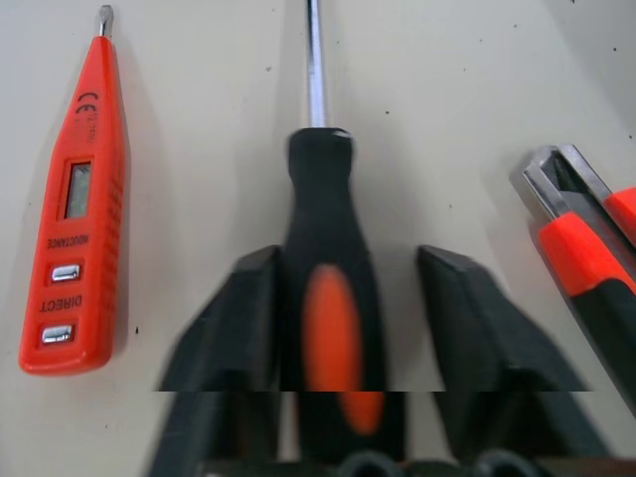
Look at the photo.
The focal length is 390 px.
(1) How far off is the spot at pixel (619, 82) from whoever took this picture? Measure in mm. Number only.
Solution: 120
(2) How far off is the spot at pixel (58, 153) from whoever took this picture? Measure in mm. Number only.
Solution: 102
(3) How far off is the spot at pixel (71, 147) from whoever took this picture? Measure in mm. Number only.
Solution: 103
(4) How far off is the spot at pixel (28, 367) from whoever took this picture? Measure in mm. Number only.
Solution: 81
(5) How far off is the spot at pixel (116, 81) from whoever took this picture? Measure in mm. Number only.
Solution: 120
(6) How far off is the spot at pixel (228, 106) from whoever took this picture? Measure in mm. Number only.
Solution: 119
